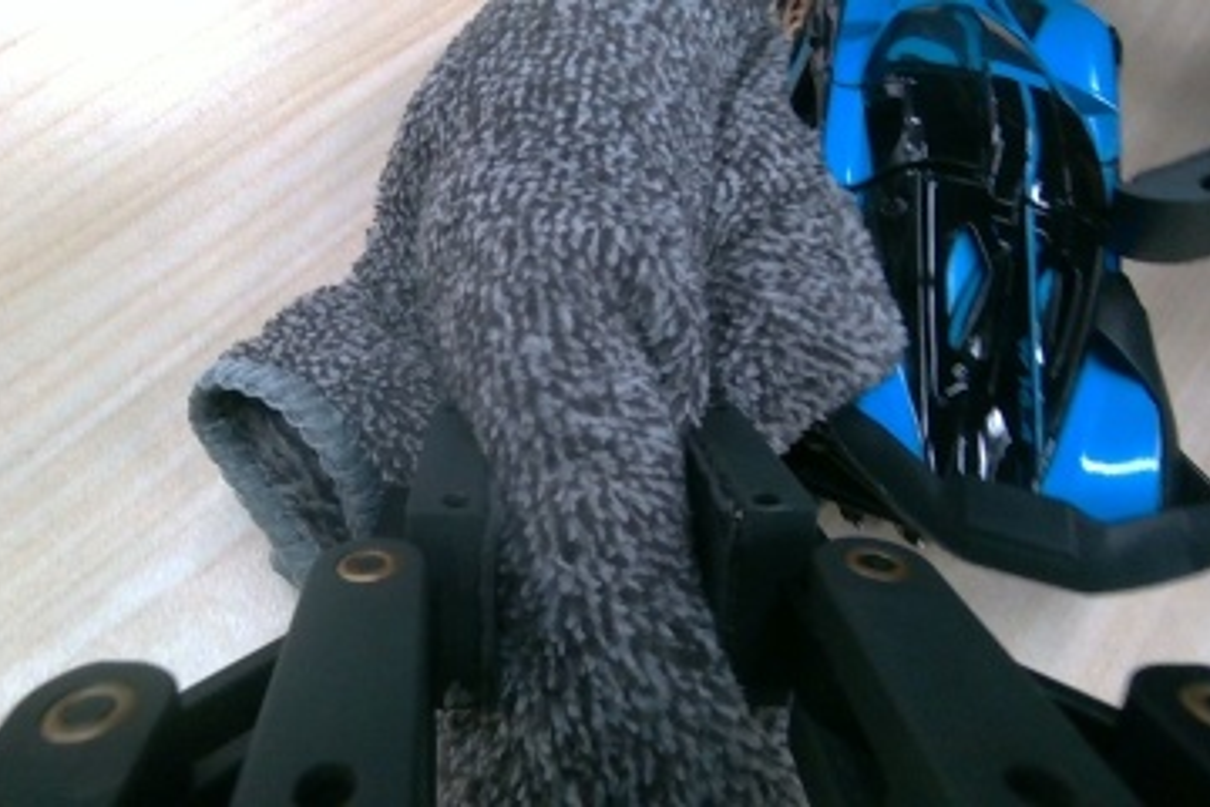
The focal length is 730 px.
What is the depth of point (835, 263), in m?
0.09
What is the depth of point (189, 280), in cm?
13.3
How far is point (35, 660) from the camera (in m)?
0.11
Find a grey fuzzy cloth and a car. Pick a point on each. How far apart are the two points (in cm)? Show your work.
Grey fuzzy cloth: pixel (606, 253), depth ≈ 8.0 cm
Car: pixel (1010, 253), depth ≈ 11.8 cm
Offset across the image ≈ 7.1 cm
Depth offset = 11.8 - 8.0 = 3.8 cm
Straight-line distance = √(offset across the image² + depth offset²) = √(7.1² + 3.8²) = 8.1 cm
